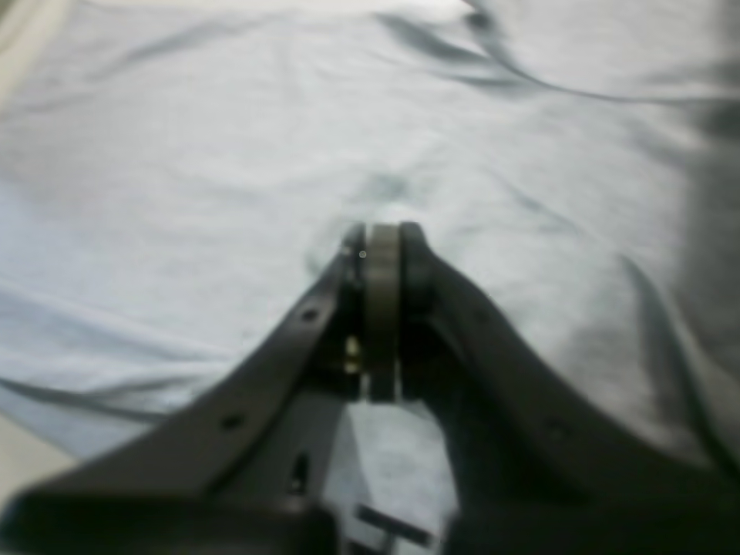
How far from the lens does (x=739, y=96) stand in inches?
7.51

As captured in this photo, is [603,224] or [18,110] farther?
[18,110]

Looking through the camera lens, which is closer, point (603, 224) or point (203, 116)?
point (603, 224)

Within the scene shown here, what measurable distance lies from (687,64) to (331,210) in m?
0.199

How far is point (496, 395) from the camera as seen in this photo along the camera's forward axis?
63 millimetres

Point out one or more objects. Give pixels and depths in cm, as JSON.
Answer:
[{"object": "shirt", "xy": [206, 153], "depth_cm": 29.2}]

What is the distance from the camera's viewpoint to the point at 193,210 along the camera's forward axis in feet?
0.908

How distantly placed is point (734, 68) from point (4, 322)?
0.459m

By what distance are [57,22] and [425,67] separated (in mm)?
403

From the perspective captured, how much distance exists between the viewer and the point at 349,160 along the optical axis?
25.0 cm

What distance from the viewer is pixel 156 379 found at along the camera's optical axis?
0.241 m

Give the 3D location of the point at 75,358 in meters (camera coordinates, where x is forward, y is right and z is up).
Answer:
(0.266, -0.179, -0.050)

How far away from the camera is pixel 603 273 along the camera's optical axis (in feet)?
0.599

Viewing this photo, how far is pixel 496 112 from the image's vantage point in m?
0.229

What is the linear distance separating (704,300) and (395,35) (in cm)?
23.3

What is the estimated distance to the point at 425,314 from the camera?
9.1 cm

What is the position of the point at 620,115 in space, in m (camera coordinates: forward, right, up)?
(0.206, 0.127, 0.082)
